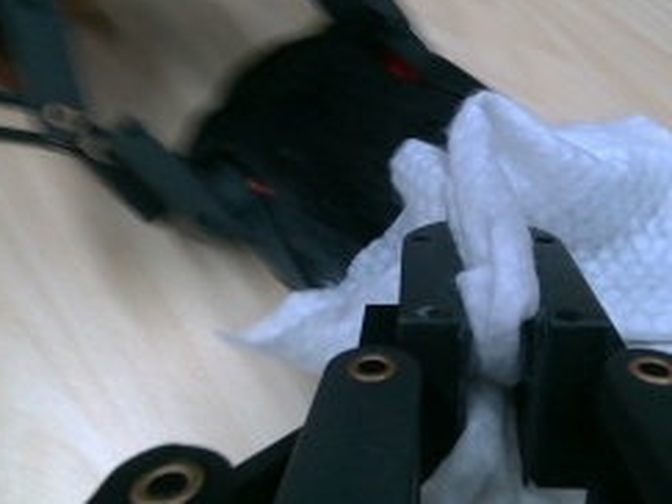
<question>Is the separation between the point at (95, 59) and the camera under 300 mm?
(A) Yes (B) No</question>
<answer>A</answer>
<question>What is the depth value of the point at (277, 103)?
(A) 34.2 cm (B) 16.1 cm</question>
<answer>B</answer>
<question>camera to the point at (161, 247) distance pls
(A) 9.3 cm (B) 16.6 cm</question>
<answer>B</answer>
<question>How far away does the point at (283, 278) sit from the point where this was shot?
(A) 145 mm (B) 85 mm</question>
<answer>A</answer>
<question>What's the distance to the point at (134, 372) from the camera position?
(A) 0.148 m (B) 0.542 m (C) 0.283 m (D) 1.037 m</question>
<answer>A</answer>
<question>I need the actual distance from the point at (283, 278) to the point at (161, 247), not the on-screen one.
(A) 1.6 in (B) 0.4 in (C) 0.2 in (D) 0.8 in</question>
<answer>A</answer>
